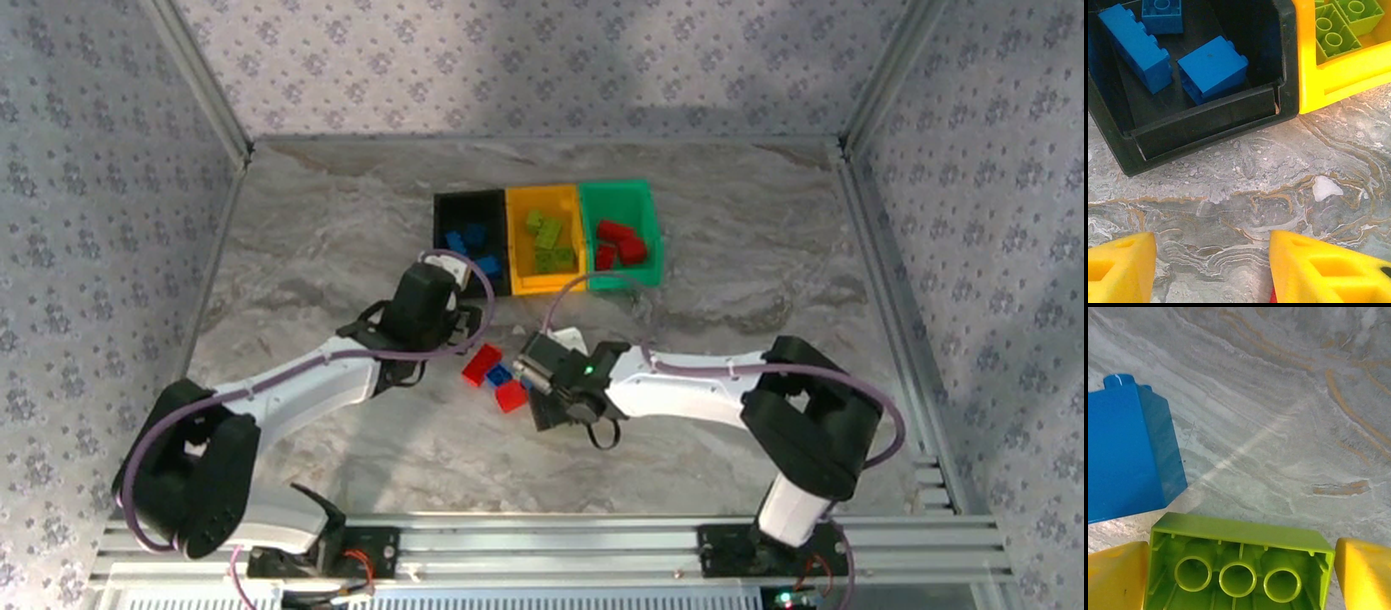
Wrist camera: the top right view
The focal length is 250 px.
### Which side would I find the yellow bin at 1344,69 on relative to my fingers, left or right?
right

### In the end effector's frame, what is the left/right and up/down move toward the black bin at 1192,126?
1.2 centimetres left; 2.0 centimetres up

### depth of the black bin at 1192,126
roughly 15.1 centimetres

### How far should the end effector advance along its axis to be level with the yellow bin at 1344,69?
roughly 9.8 centimetres

